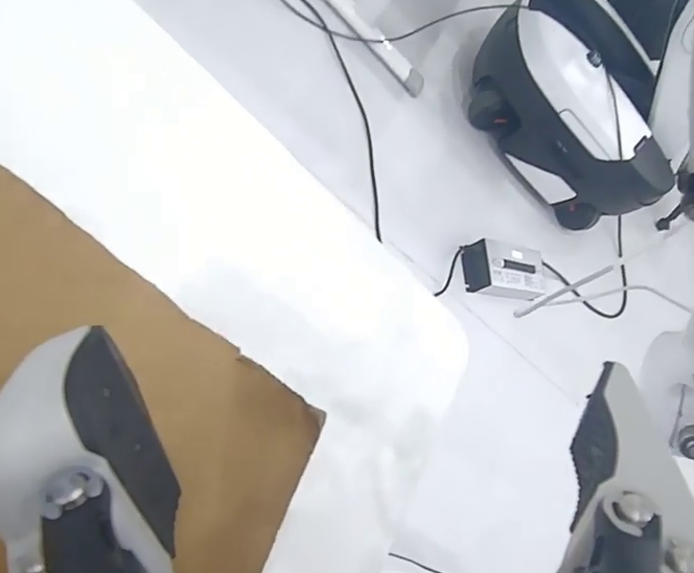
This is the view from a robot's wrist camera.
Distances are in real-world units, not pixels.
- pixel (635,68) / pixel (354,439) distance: 1.64 metres
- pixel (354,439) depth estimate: 0.35 metres
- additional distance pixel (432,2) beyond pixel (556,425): 0.27 metres
